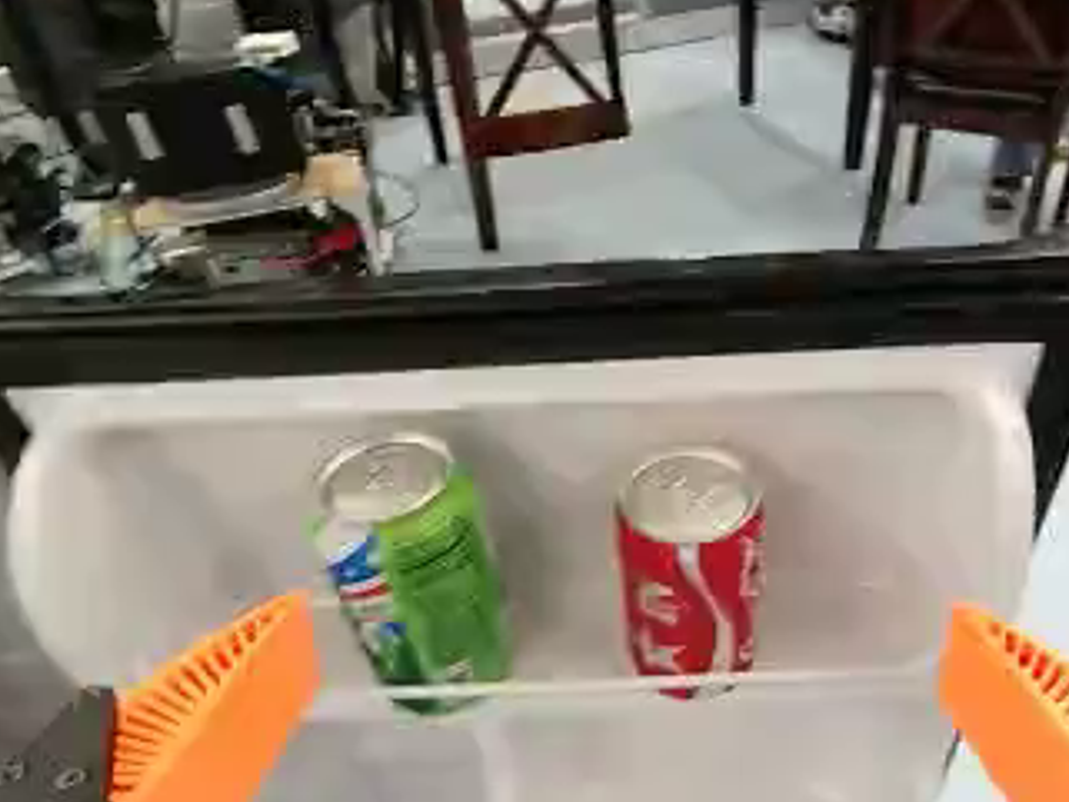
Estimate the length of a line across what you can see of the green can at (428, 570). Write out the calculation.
Physical span ≈ 5.7 cm
Opposite edges: (341, 594), (492, 553)
Span in pixels = √((492 - 341)² + (594 - 553)²) = 156 px
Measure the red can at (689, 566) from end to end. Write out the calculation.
Physical span ≈ 9.4 cm
Opposite edges: (689, 450), (689, 673)
Span in pixels = 673 - 450 = 223 px
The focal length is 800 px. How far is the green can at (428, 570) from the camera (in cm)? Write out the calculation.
Depth = focal length × physical span / span in pixels = 800 × 5.7 / 156 = 29.2 cm
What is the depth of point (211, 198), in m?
1.484
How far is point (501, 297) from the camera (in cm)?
27.9
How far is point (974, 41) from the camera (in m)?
1.545
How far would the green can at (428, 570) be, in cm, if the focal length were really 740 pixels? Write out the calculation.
Depth = focal length × physical span / span in pixels = 740 × 5.7 / 156 = 27.0 cm
